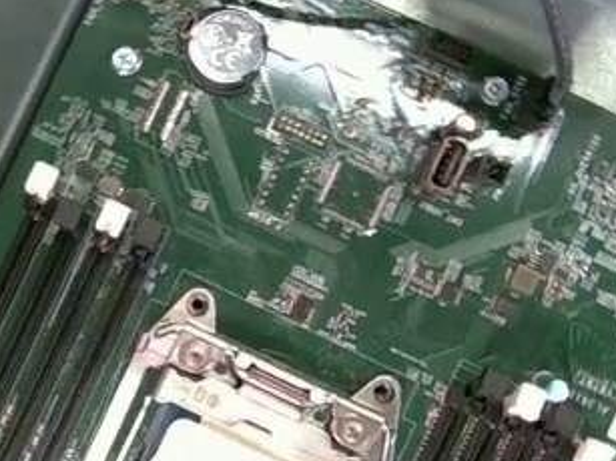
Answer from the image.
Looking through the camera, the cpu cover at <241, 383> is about 21.0 cm away.
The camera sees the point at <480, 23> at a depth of 24.3 cm.
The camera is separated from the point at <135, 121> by 21.5 cm.
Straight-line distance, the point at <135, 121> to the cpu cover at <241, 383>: 7.7 cm.
